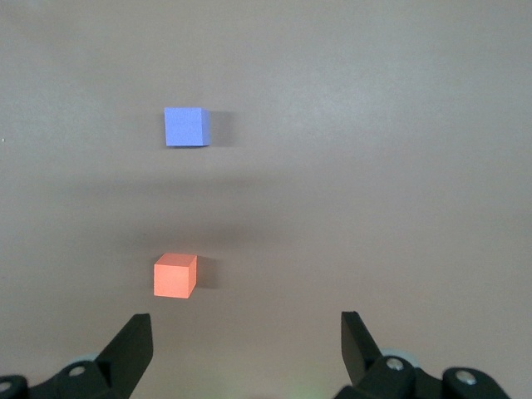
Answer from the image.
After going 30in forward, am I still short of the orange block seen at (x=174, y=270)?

no

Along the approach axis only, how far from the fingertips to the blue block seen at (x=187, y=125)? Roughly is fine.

0.37m

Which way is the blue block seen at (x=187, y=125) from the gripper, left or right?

left

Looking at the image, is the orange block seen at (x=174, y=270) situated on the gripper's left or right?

left

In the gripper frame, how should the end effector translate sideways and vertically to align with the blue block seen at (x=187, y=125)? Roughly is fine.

0.11m to the left, then 0.14m up

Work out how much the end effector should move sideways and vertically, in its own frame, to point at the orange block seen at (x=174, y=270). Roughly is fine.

0.15m to the left, then 0.11m down

